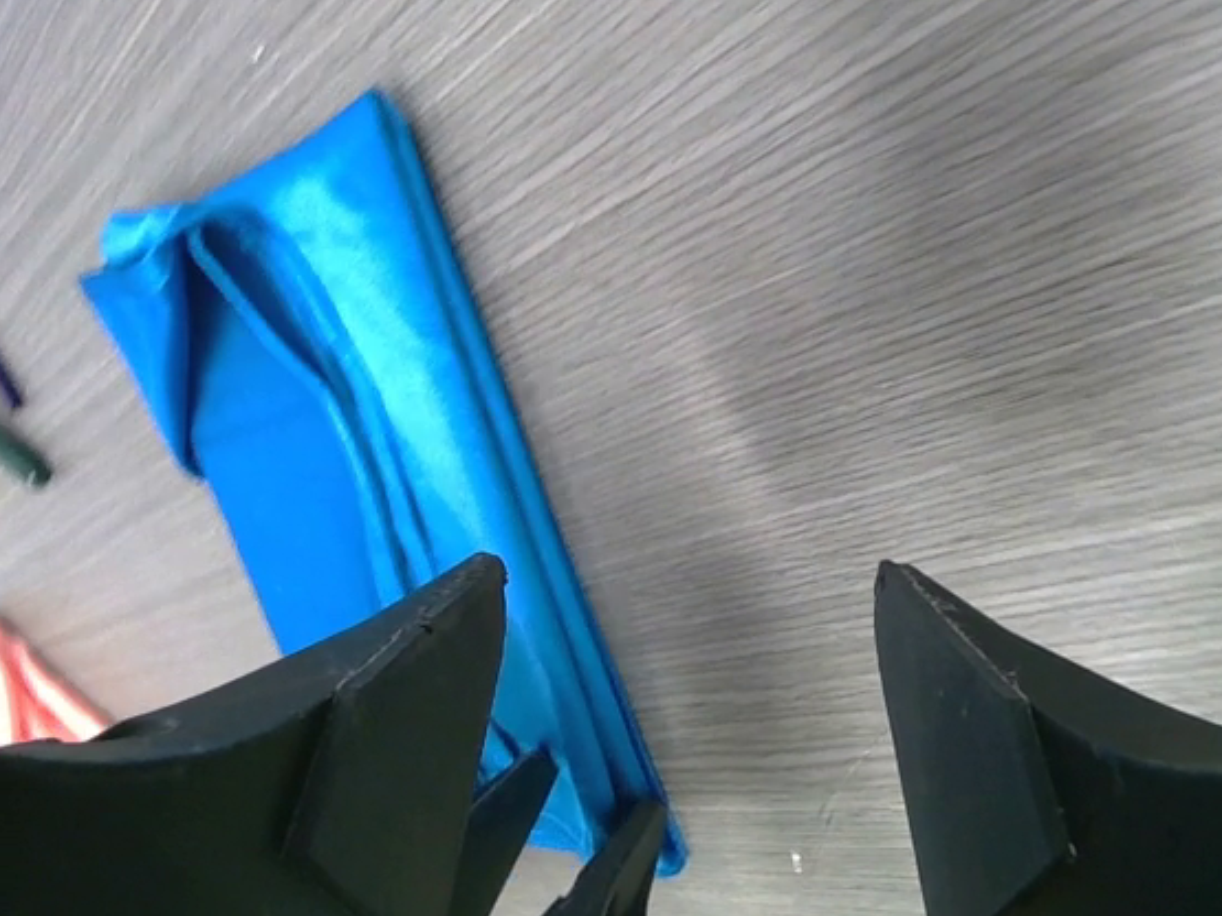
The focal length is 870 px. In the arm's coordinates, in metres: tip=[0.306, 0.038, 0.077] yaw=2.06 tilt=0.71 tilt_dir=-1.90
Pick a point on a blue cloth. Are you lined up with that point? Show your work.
Blue cloth: pixel (289, 313)
Spot straight below the gripper: (831, 464)
Gap right in the picture: about -0.173 m
Gap up in the picture: about 0.021 m
Picture right, in the arm's axes = (cos(yaw), sin(yaw)) = (cos(2.06), sin(2.06)) = (-0.470, 0.883)
Picture up, in the arm's axes = (-sin(yaw), cos(yaw)) = (-0.883, -0.470)
Move = gap right * picture right + gap up * picture up = -0.173 * (-0.470, 0.883) + 0.021 * (-0.883, -0.470) = (0.063, -0.163) m
Goal = tip + move = (0.306, 0.038) + (0.063, -0.163) = (0.369, -0.125) m
Length of the move = sqrt(0.063^2 + (-0.163)^2) = 0.175 m
Lined up (within 0.02 m)? 0.175 >= 0.02, so no
